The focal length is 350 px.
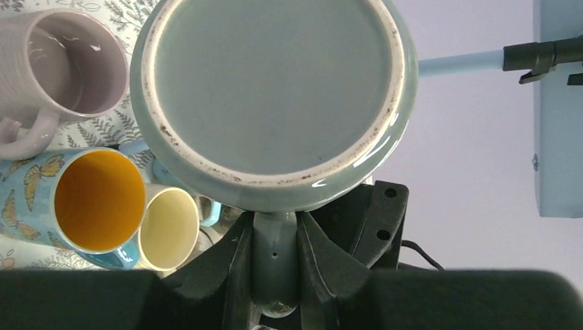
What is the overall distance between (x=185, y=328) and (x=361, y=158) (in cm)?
7.9

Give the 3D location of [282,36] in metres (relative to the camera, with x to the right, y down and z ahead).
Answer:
(-0.003, -0.045, 0.123)

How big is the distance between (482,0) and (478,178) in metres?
0.332

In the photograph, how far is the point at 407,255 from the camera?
77.3 cm

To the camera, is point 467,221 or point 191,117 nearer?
point 191,117

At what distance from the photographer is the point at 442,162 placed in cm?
72.5

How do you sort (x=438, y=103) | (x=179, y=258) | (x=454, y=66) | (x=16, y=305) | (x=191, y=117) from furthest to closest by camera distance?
1. (x=438, y=103)
2. (x=179, y=258)
3. (x=454, y=66)
4. (x=191, y=117)
5. (x=16, y=305)

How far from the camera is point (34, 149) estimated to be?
0.272 m

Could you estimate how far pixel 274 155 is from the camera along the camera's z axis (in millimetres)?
114

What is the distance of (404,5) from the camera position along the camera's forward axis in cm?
71.5

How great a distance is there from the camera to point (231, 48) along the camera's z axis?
0.397ft

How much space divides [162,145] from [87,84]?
1.013 feet

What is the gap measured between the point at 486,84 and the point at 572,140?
0.311 meters

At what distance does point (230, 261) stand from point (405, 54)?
0.288 ft

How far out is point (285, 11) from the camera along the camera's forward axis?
0.407 ft

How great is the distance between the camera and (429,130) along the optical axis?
28.66 inches

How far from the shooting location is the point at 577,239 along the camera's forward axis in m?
0.641

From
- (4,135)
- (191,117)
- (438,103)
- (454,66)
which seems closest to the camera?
(191,117)

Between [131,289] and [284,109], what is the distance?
0.293 ft

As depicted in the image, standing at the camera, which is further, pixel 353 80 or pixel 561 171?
pixel 561 171

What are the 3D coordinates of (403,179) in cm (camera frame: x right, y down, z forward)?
(24.1, 3.1, 76.6)

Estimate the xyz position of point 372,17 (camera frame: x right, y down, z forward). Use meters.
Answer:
(0.028, -0.051, 0.123)

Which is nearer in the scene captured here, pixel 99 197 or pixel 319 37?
pixel 319 37
